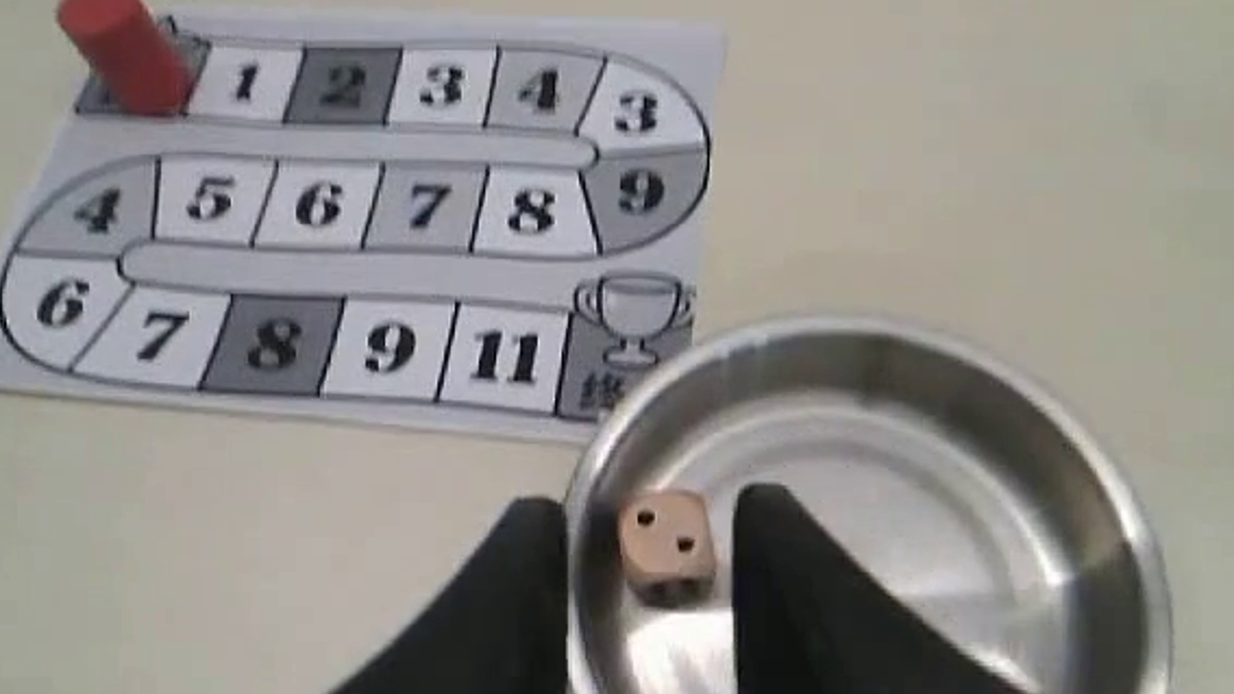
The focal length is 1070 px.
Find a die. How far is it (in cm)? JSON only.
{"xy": [664, 525], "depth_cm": 34.6}
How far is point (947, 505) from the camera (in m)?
0.368
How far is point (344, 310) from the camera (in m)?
0.431
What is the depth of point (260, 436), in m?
0.406
